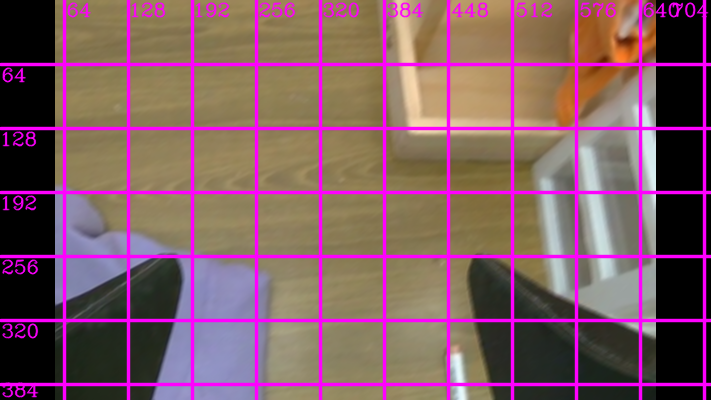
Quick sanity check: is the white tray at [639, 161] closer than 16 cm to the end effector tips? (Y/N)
N.
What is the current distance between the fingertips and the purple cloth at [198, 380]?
25.1 cm.
